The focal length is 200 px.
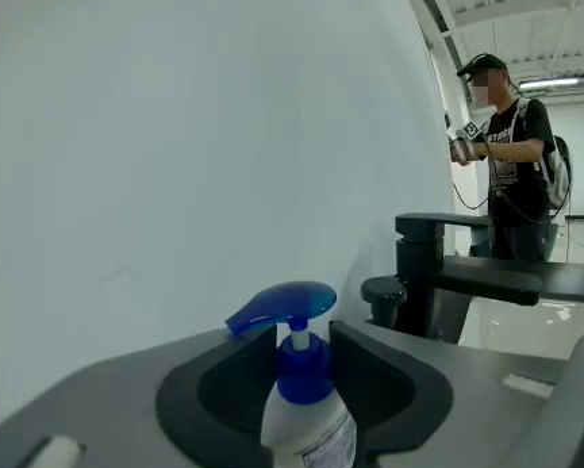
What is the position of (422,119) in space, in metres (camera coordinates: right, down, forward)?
(0.316, -0.279, 0.399)

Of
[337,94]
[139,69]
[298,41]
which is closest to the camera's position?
[139,69]

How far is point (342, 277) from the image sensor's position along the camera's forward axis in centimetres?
20.0

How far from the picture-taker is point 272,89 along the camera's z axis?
0.136 m

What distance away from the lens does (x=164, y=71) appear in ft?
0.287

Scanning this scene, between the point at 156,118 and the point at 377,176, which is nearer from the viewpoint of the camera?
the point at 156,118

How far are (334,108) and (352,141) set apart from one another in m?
0.040

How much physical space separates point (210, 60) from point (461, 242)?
185.7cm

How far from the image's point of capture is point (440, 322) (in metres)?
0.259

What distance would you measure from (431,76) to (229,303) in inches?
36.98

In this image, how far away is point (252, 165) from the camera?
130 millimetres

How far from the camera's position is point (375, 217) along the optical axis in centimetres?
23.9

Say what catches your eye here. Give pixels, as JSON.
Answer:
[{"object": "person", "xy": [507, 173]}, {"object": "bottle", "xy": [307, 437]}]

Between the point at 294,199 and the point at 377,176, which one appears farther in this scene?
the point at 377,176

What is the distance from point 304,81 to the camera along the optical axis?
157 millimetres

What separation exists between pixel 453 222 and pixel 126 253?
0.253 meters

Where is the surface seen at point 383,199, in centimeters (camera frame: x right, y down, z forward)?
(12.1, -4.6, 25.3)

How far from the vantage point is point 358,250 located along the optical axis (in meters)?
0.217
